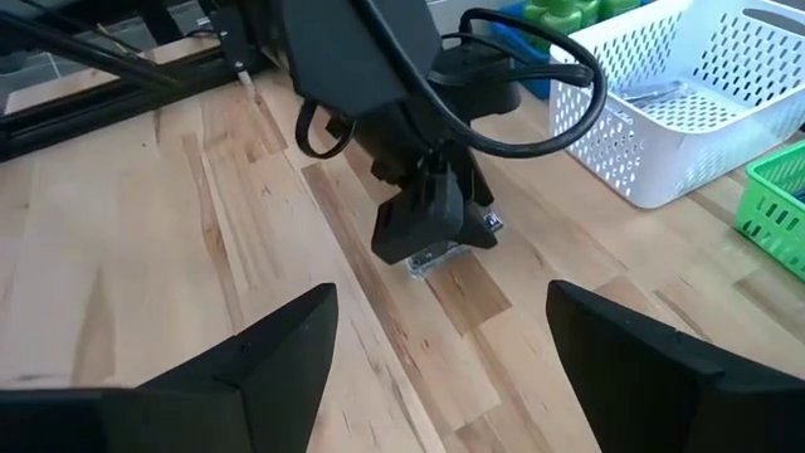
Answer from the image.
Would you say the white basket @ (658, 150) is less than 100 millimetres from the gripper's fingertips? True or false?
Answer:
False
